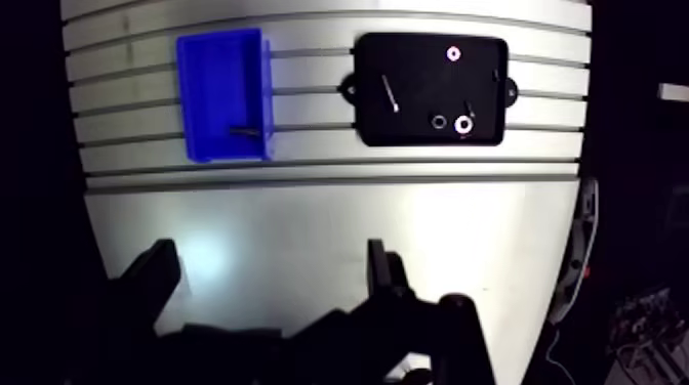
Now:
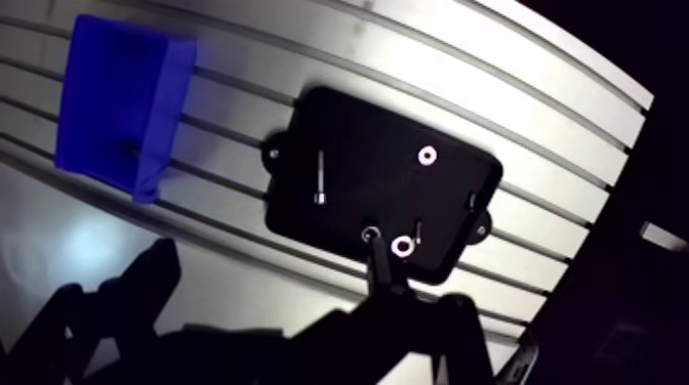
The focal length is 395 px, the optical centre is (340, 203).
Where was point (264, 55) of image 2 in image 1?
[318, 27]
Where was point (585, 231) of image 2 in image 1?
[587, 71]
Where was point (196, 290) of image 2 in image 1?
[324, 222]
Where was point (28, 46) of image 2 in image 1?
[118, 91]
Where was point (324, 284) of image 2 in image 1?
[417, 177]
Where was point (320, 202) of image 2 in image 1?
[395, 110]
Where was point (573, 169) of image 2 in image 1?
[556, 29]
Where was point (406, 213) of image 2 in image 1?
[456, 99]
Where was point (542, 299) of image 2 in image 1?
[580, 135]
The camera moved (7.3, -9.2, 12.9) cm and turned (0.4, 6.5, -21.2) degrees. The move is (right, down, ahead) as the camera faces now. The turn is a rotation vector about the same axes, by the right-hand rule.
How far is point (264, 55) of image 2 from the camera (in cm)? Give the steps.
Match in image 1: (318, 27)
Lens distortion: too large to triangulate
Depth by eye ≈ 33.9 cm
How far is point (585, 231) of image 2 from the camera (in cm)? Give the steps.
Match in image 1: (587, 71)
Lens distortion: too large to triangulate
Depth by eye ≈ 39.5 cm
